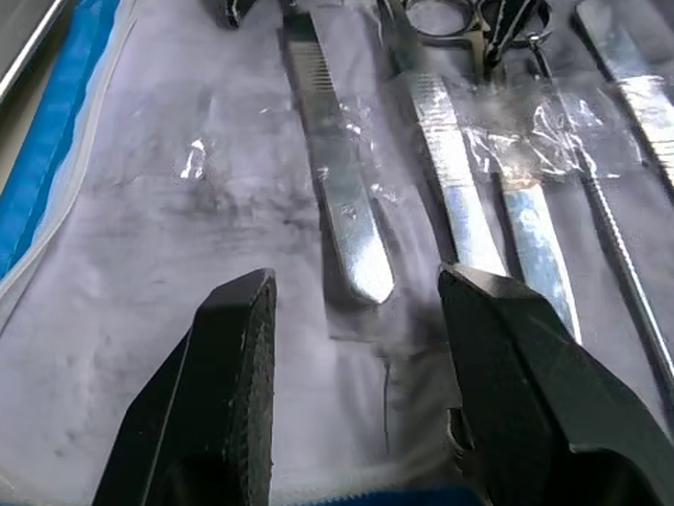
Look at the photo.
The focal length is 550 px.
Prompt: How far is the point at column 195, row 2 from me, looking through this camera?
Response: Approximately 16.2cm.

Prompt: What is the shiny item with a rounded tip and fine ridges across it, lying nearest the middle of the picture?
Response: It looks like a pair of tweezers or forceps.

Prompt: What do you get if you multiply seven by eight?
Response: Seven multiplied by eight is 56.

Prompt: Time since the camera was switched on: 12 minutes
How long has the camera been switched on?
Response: The camera has been switched on for 12 minutes.

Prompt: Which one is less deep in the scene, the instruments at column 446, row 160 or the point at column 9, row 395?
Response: The point at column 9, row 395.

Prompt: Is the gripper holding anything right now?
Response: No, the gripper's jaws are open with nothing held between them.

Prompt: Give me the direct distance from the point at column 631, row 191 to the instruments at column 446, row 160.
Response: Approximately 4.0cm.

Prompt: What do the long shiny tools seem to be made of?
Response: They seem to be made of metal, probably steel.

